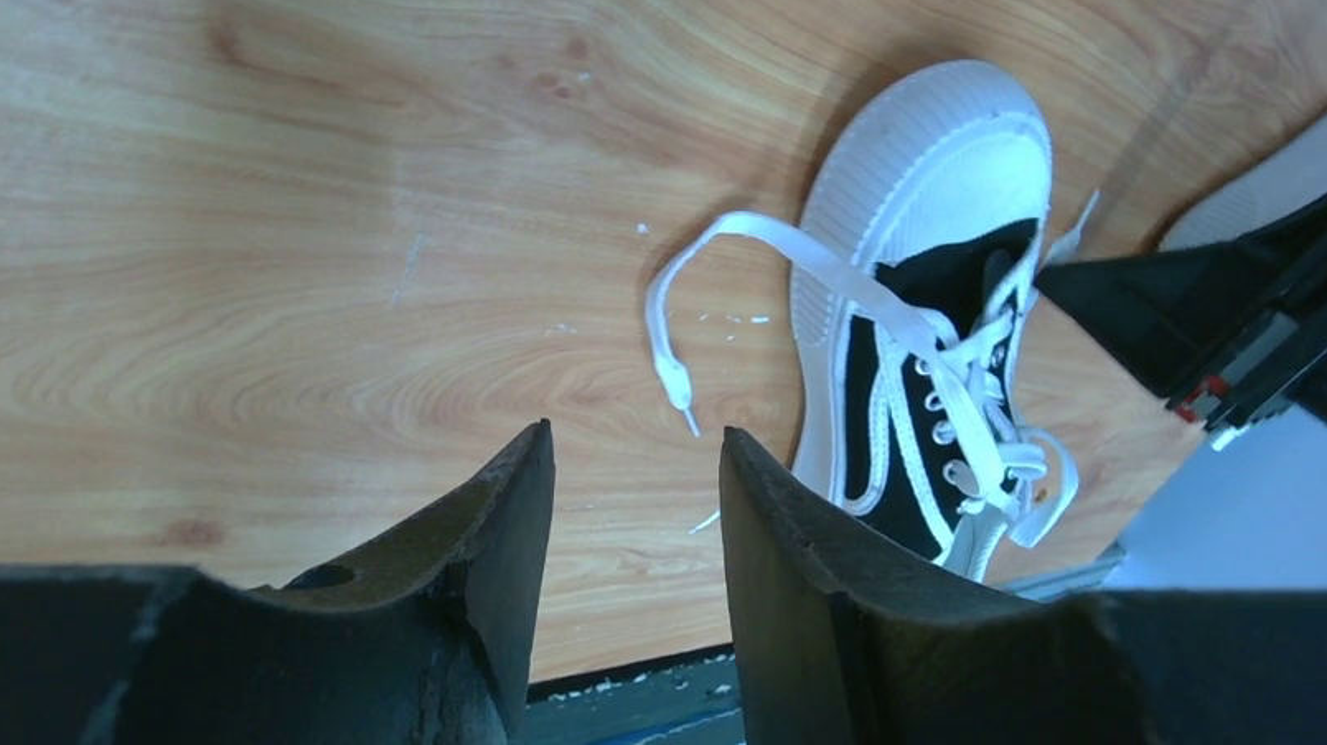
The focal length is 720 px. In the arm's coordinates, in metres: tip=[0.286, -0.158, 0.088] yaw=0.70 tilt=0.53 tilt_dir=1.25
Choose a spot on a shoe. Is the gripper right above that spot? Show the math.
Shoe: at (914, 246)
Spot straight below the gripper: (513, 269)
Error right in the picture ≈ 0.113 m
Error up in the picture ≈ 0.004 m
Picture right, in the arm's axes = (cos(yaw), sin(yaw)) = (cos(0.70), sin(0.70)) = (0.765, 0.644)
Picture up, in the arm's axes = (-sin(yaw), cos(yaw)) = (-0.644, 0.765)
Move = error right * picture right + error up * picture up = 0.113 * (0.765, 0.644) + 0.004 * (-0.644, 0.765) = (0.084, 0.076) m
Goal = tip + move = (0.286, -0.158) + (0.084, 0.076) = (0.370, -0.082) m
Length of the move = sqrt(0.084^2 + 0.076^2) = 0.113 m
Lined up (within 0.02 m)? 0.113 >= 0.02, so no
